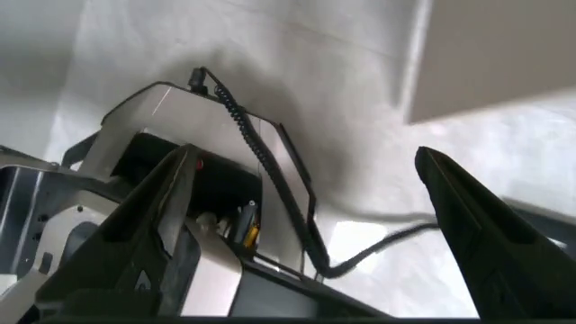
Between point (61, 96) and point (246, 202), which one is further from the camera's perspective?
point (61, 96)

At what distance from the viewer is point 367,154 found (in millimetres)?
715

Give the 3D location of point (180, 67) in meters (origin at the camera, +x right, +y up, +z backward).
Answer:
(-0.282, 0.258, -0.787)

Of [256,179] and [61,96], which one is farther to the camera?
[61,96]

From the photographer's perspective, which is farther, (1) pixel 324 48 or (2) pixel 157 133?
(1) pixel 324 48

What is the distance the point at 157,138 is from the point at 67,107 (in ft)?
1.751

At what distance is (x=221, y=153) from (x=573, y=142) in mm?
759

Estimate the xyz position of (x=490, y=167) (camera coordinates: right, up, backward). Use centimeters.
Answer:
(47.0, -1.0, -67.5)

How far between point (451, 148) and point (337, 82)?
0.307 metres

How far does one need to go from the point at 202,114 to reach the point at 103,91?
0.500 metres

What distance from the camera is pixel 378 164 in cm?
71.2

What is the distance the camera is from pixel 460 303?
72.5cm

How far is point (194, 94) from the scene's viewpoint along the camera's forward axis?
0.526 meters

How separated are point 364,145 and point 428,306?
43.8 cm

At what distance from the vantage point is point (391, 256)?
2.439ft

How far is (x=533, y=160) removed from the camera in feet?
2.158

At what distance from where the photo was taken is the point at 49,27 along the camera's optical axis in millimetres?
747

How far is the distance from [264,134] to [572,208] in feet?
2.268

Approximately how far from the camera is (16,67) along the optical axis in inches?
28.11

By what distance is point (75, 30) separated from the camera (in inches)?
31.70

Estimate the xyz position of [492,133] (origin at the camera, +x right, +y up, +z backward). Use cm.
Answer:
(47.2, 6.8, -66.7)
